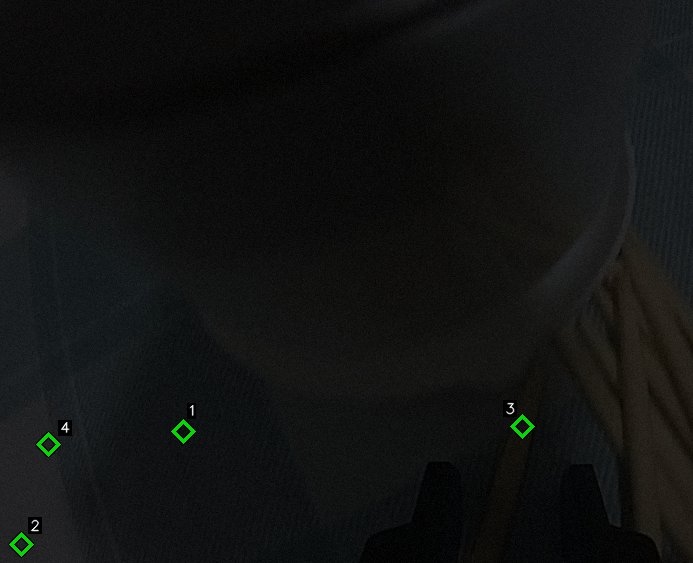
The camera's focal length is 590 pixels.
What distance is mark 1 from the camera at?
It's 6.4 inches away.

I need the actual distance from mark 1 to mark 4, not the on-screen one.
Just about 2.4 inches.

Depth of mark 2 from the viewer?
I'd estimate 6.6 inches.

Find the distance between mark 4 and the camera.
The camera is 7.0 inches from mark 4.

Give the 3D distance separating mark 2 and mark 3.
Estimated: 6.7 inches.

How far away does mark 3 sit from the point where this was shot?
The depth is 4.6 inches.

